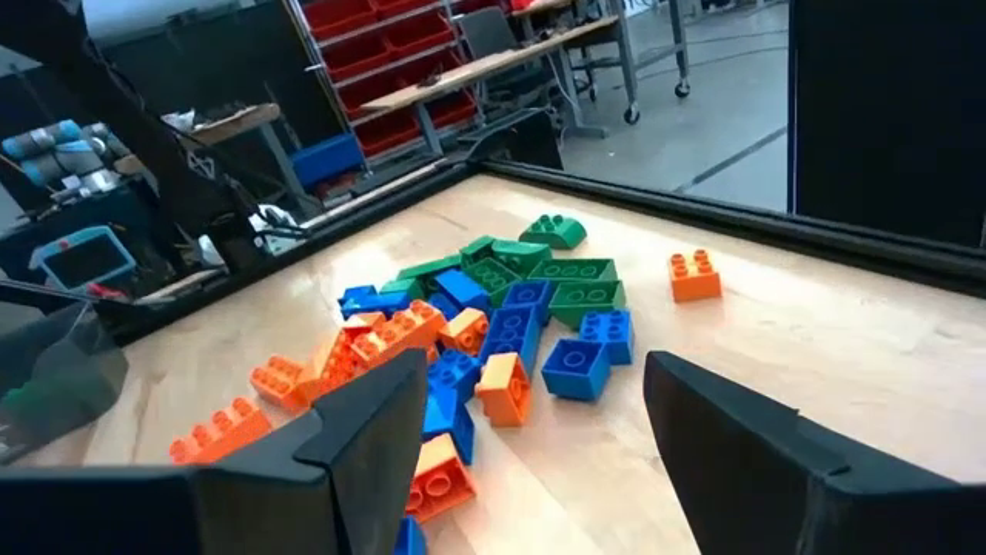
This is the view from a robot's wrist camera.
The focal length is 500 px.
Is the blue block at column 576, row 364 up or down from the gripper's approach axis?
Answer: The gripper should go down.
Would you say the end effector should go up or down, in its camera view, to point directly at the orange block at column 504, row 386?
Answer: Move down in the image.
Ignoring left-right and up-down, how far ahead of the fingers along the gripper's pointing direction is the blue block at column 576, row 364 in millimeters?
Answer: 168 millimeters in the pointing direction.
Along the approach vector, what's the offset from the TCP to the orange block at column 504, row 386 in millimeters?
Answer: Roughly 153 millimeters ahead of the tips.
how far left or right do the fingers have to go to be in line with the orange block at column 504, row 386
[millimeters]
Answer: For the orange block at column 504, row 386: 6 millimeters left.
